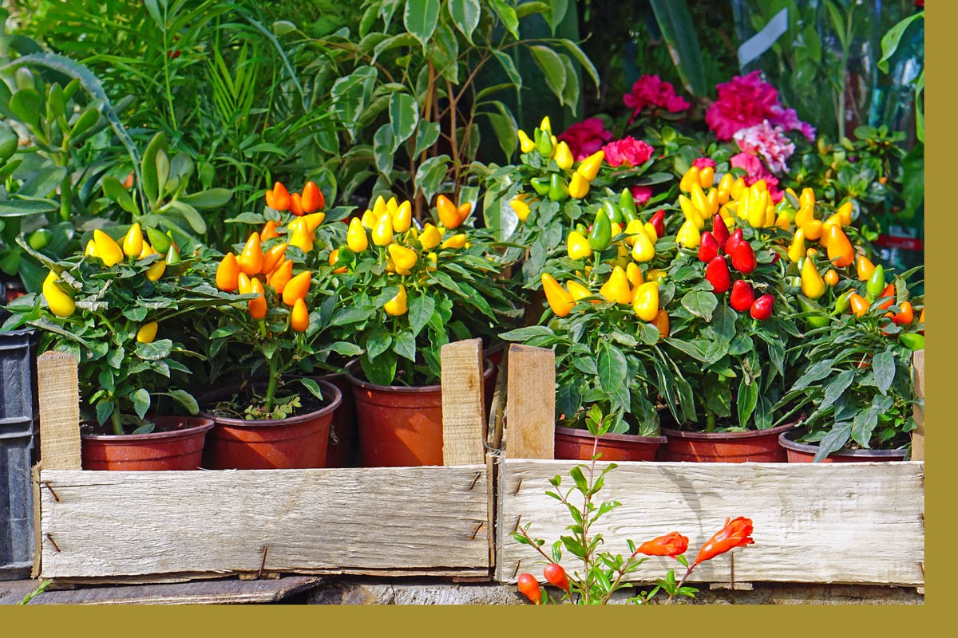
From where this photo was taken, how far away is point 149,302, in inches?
Approximately 45.5 in

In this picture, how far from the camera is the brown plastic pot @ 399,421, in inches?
Approximately 50.3 in

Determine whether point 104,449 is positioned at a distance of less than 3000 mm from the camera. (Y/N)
Y

